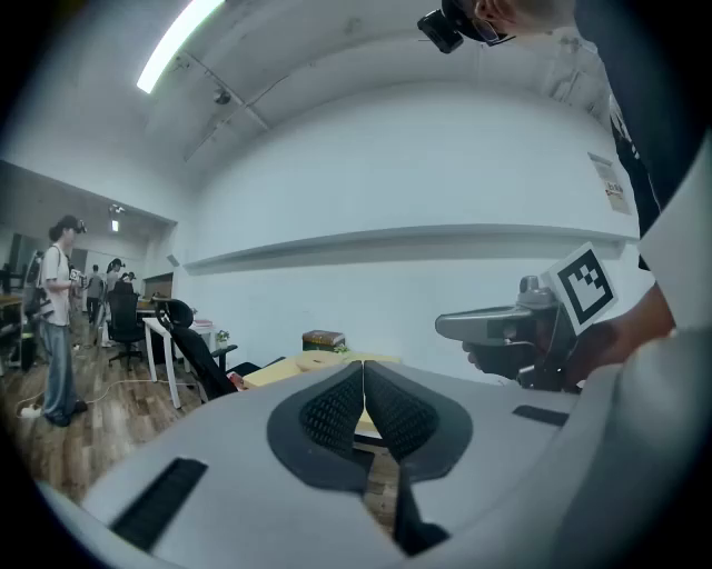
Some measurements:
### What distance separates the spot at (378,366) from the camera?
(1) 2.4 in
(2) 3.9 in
2

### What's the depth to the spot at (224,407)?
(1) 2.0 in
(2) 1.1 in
1

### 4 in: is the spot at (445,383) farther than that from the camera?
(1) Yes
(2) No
2

